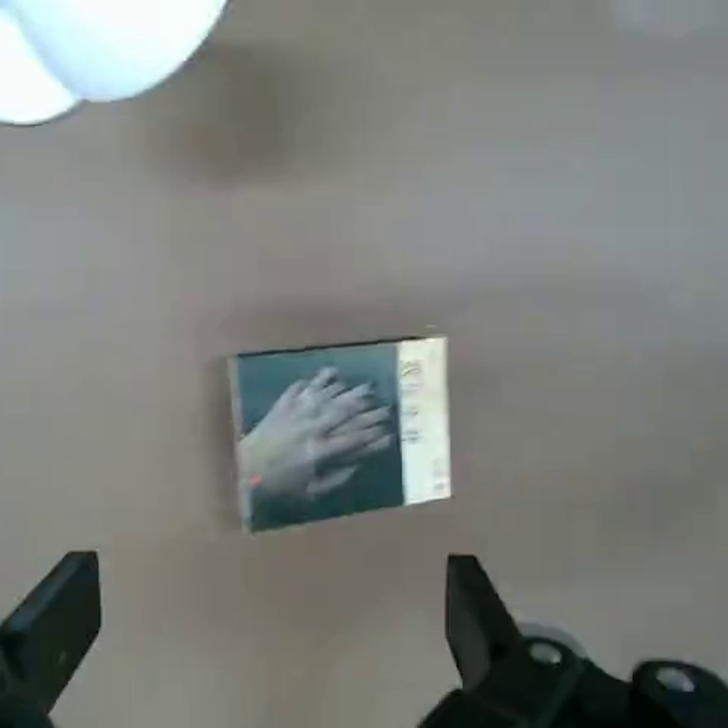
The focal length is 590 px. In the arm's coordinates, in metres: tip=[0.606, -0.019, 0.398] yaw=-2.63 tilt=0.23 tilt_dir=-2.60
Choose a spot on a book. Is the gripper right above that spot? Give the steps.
Book: at (340, 425)
Going straight down, the gripper lands at: (205, 377)
Error right in the image ≈ 0.124 m
Error up in the image ≈ -0.047 m
Image right, in the arm's axes = (cos(yaw), sin(yaw)) = (cos(-2.63), sin(-2.63)) = (-0.872, -0.490)
Image up, in the arm's axes = (-sin(yaw), cos(yaw)) = (0.490, -0.872)
Move = error right × image right + error up × image up = 0.124 × (-0.872, -0.490) + (-0.047) × (0.490, -0.872) = (-0.131, -0.020) m
New position = tip + move = (0.606, -0.019) + (-0.131, -0.020) = (0.475, -0.039) m
Distance to move = √((-0.131)² + (-0.020)²) = 0.133 m
Lined up (within 0.02 m)? 0.133 ≥ 0.02, so no
